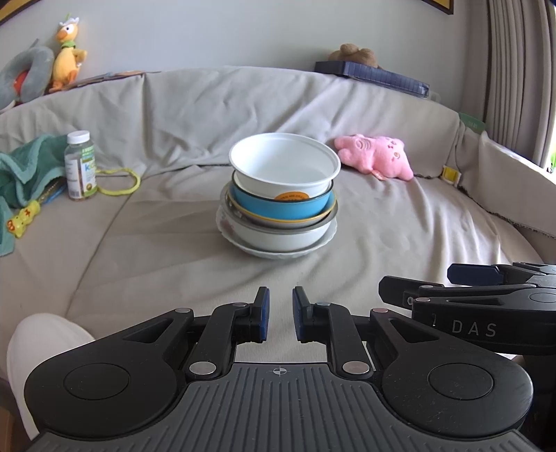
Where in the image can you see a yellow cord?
[118,181]

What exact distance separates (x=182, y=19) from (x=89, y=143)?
0.597 meters

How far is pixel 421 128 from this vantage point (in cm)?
77.5

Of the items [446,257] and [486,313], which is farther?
[446,257]

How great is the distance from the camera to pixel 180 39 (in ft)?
2.282

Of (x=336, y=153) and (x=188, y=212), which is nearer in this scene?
(x=188, y=212)

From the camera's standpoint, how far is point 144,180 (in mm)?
634

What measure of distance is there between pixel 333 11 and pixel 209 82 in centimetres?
61.1

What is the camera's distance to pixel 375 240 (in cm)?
43.6

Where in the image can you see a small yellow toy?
[23, 221]

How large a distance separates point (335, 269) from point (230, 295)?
154 mm

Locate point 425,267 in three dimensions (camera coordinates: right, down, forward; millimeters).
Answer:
(247, 64, 385)

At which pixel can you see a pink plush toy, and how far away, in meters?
(375,156), 0.693 meters

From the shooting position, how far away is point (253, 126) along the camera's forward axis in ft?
2.263

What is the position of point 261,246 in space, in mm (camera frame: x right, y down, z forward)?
(-23, 22, 344)

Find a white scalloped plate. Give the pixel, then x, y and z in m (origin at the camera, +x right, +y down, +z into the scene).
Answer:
[327, 240], at (0.069, 0.015, 0.363)

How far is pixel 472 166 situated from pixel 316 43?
2.416ft

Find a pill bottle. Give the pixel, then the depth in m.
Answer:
[81, 165], 0.454 m

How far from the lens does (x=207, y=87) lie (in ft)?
2.020

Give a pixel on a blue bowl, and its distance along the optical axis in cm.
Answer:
(264, 209), 31.6 cm

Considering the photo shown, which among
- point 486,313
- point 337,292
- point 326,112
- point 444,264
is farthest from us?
point 326,112

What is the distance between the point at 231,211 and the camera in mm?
342

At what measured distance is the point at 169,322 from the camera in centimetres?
8.5
